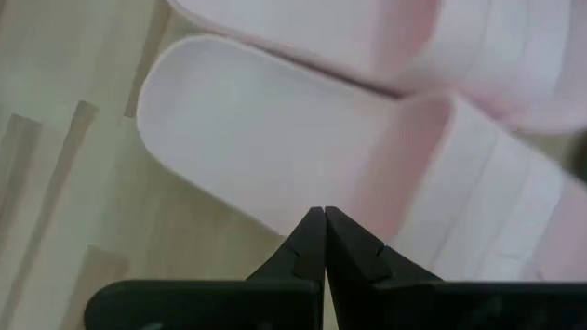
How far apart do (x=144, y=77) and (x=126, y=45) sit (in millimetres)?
28

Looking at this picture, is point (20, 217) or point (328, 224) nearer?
point (328, 224)

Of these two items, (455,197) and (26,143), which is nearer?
(455,197)

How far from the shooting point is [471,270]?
133 millimetres

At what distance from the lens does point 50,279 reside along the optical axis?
0.22 meters

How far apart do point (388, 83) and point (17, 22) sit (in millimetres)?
275

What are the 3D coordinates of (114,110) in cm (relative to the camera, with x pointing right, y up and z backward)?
(-13.4, 4.1, -22.5)

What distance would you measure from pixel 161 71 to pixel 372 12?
11.0 centimetres

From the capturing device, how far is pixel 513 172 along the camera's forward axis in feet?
0.46

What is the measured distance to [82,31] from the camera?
0.23m

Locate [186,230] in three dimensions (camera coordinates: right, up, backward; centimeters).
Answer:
(-7.9, -4.8, -22.3)

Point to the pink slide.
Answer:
(303,147)

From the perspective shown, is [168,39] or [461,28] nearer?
[461,28]

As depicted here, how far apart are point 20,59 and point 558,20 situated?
35.2cm

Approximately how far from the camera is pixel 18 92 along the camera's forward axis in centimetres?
22.6

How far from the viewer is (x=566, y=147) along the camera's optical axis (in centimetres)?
22.5

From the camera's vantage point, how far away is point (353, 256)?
69mm

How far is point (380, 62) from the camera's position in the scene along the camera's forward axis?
14.3 cm
